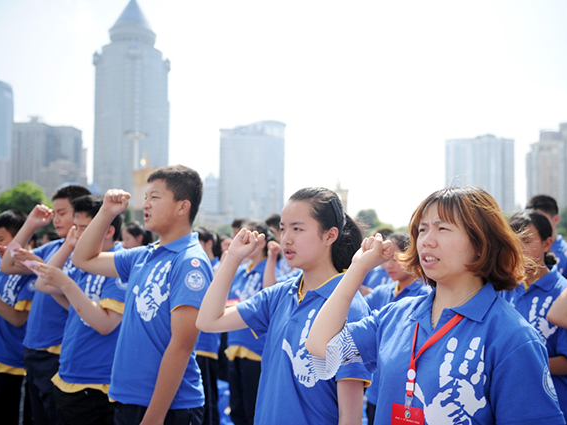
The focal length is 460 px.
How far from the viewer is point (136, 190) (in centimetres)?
3281

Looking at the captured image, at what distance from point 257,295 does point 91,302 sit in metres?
1.12

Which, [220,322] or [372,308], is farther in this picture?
[372,308]

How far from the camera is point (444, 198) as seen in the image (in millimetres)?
1526

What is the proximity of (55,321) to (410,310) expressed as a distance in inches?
108

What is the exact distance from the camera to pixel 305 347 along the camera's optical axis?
1.70 meters

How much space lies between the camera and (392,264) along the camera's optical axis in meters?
3.64

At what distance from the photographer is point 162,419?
2147mm

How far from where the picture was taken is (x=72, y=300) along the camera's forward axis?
8.48 feet

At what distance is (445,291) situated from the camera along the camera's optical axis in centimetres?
154

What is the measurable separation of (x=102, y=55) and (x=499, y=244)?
67.0m

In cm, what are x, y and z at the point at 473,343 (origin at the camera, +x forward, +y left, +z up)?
(134, -55, -38)

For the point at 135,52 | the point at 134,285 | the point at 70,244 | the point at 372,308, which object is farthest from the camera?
the point at 135,52

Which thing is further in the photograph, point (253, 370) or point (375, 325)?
point (253, 370)

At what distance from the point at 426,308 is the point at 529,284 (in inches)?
67.0

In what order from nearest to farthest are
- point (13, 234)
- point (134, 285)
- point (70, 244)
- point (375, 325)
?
point (375, 325)
point (134, 285)
point (70, 244)
point (13, 234)

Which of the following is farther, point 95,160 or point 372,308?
point 95,160

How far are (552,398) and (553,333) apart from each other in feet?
5.22

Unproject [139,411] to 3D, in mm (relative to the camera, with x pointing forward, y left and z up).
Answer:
(2243, 700, -967)

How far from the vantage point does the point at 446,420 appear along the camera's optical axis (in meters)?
1.31

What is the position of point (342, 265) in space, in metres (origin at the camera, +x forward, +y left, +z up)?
(2.07, -0.26, -0.24)

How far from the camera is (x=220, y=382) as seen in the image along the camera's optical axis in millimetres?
6390

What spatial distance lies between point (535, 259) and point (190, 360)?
2.11 metres
